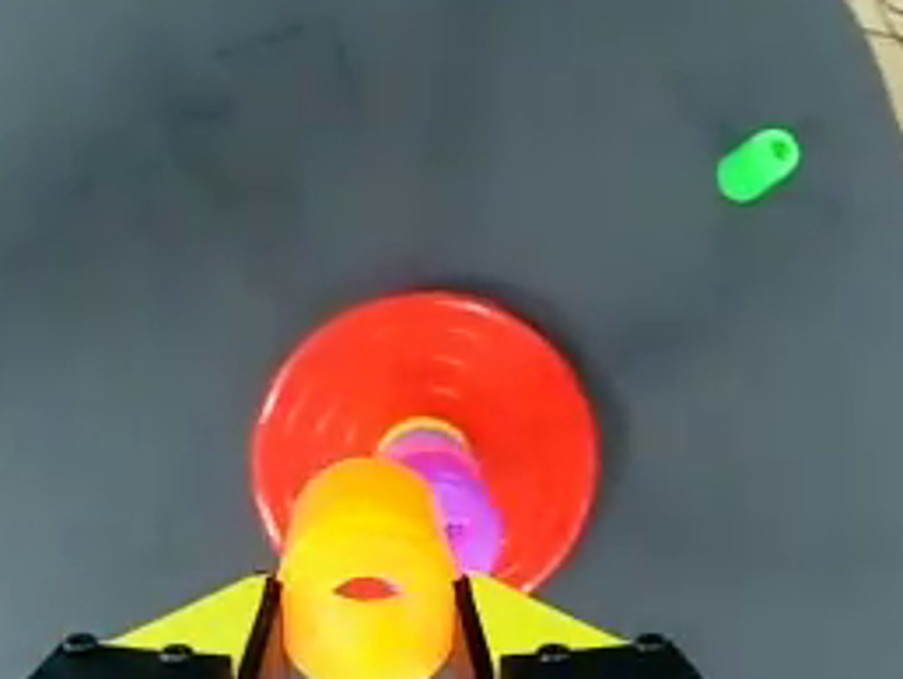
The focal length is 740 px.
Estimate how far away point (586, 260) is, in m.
0.380
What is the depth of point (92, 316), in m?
0.392
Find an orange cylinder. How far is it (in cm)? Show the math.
Pixel: (369, 568)
Edges: (281, 579), (453, 579)
Size in the image = 453 - 281 = 172 px
Actual size ≈ 2.7 cm
Distance from the camera = focal length * actual size / size in the image = 740 * 2.7 / 172 = 11.6 cm
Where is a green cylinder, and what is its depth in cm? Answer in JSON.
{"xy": [764, 162], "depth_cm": 33.8}
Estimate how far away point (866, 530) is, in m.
0.355
